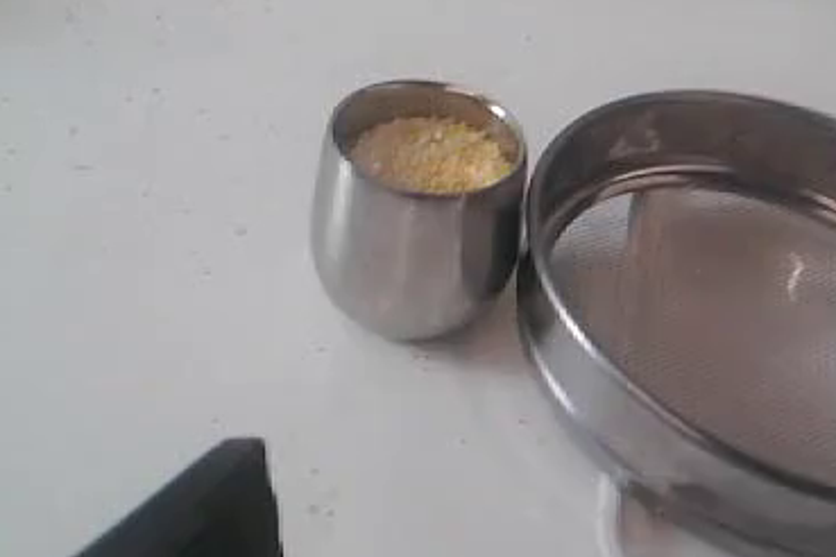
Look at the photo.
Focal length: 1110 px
The side of the image the sieve must move toward to reach the cup is the left.
Toward the cup, the grains must move in the image in this vertical direction: down.
The grains, compared to the sieve, appears on the left side in the image.
Toward the cup, the sieve must move in the image in this vertical direction: up.
